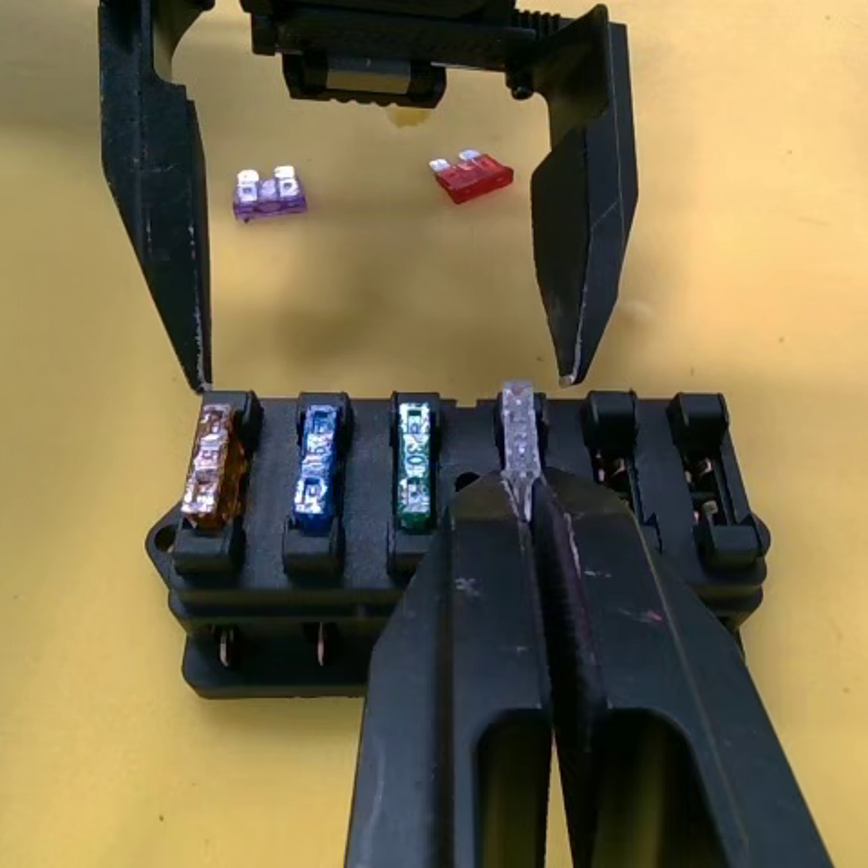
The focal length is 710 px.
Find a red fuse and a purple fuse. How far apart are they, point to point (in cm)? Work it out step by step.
Red fuse: at (472, 176), depth ≈ 18.6 cm
Purple fuse: at (264, 192), depth ≈ 17.8 cm
Difference in the image plane ≈ 5.3 cm
Depth difference = 18.6 - 17.8 = 0.8 cm
Straight-line distance = √(difference in the image plane² + depth difference²) = √(5.3² + 0.8²) = 5.4 cm
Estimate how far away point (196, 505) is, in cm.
10.1
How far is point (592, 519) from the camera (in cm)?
7.9
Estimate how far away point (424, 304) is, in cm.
16.5
